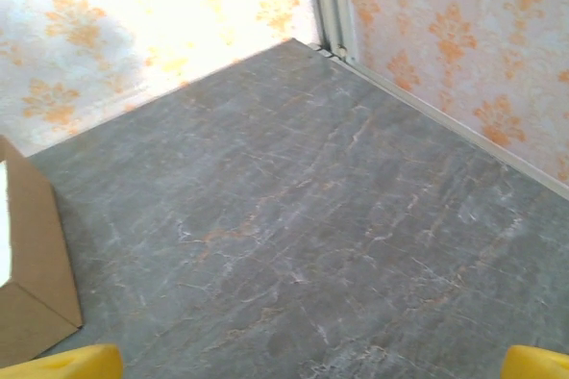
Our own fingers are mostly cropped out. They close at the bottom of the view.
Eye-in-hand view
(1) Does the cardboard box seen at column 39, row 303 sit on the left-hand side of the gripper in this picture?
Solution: yes
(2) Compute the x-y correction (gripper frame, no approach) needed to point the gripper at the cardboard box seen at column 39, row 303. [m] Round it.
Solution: left by 0.16 m; down by 0.06 m
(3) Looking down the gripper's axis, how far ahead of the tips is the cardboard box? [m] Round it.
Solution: approximately 0.10 m
